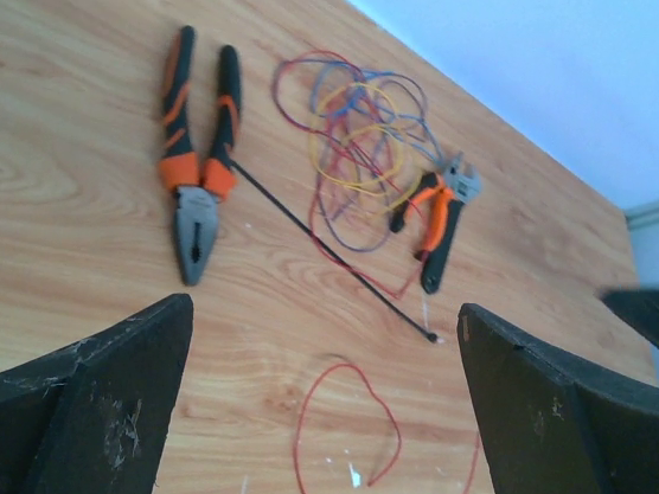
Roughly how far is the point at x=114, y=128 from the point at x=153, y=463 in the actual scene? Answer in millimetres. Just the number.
257

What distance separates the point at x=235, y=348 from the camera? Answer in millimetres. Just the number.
319

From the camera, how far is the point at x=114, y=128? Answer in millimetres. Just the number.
312

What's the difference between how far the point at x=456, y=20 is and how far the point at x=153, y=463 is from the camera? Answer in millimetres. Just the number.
438

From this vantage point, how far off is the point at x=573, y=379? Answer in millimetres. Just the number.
84

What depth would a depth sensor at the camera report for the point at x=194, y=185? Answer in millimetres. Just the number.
318

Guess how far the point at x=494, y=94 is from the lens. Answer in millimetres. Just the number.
659

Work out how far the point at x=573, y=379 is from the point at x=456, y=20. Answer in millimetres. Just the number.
569

